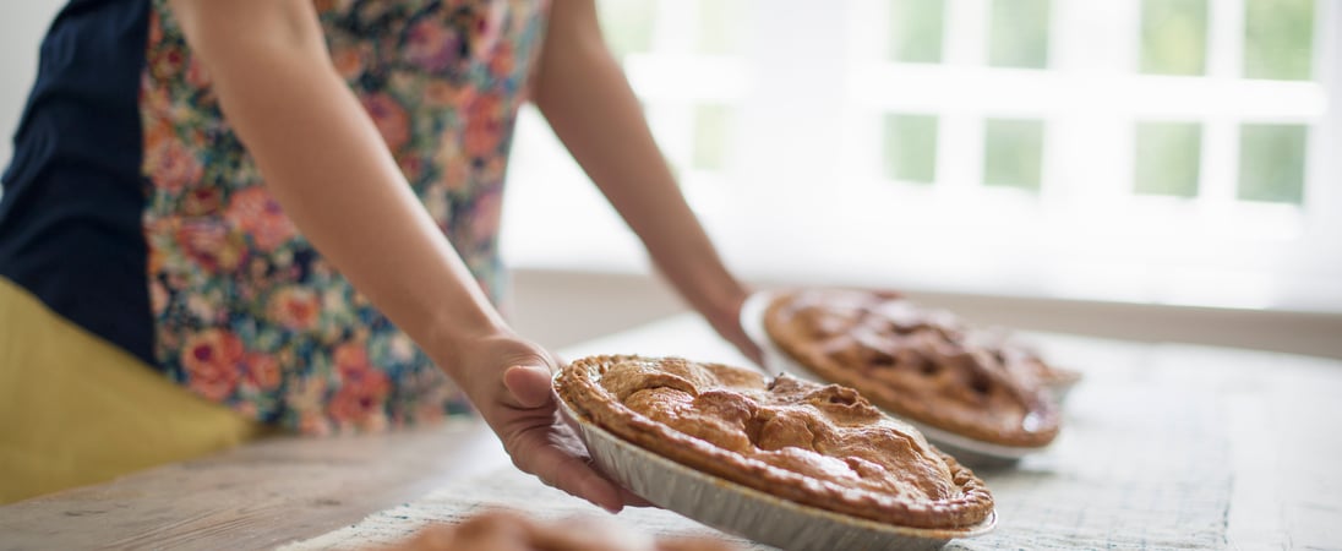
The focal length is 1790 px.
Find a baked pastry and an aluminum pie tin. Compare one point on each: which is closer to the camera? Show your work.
Baked pastry: pixel (776, 436), depth ≈ 91.2 cm
Aluminum pie tin: pixel (932, 434), depth ≈ 114.0 cm
Depths: 91.2 < 114.0
Answer: baked pastry
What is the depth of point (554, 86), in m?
1.426
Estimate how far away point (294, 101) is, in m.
1.009
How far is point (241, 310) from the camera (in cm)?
125.0
